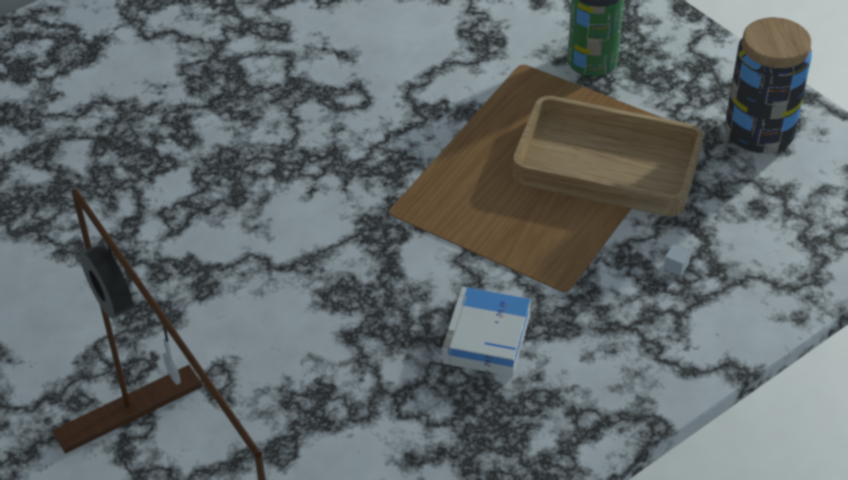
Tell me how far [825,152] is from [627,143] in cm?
24.2

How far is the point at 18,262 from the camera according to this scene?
1.815 m

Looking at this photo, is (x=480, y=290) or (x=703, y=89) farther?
(x=703, y=89)

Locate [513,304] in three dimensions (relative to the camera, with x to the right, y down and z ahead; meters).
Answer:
(0.098, 0.071, 1.721)

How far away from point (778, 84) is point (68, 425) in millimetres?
893

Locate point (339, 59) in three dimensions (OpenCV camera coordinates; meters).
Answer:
(-0.111, -0.237, 2.056)

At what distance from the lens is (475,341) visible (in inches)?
66.36

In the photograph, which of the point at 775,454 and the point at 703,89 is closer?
the point at 703,89

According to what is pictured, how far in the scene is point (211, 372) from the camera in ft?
5.576

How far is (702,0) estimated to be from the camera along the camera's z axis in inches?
130.45

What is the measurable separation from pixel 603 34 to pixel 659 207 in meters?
0.260

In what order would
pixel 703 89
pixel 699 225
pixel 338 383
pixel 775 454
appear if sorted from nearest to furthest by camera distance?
pixel 338 383 < pixel 699 225 < pixel 703 89 < pixel 775 454

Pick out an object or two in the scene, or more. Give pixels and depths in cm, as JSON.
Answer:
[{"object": "block", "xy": [677, 260], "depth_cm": 177.4}]

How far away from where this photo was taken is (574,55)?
2.011 meters

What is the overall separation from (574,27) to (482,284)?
0.396 m

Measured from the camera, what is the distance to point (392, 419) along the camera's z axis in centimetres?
165.3

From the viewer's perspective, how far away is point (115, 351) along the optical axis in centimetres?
158.8

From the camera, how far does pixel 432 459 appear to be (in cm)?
161.7
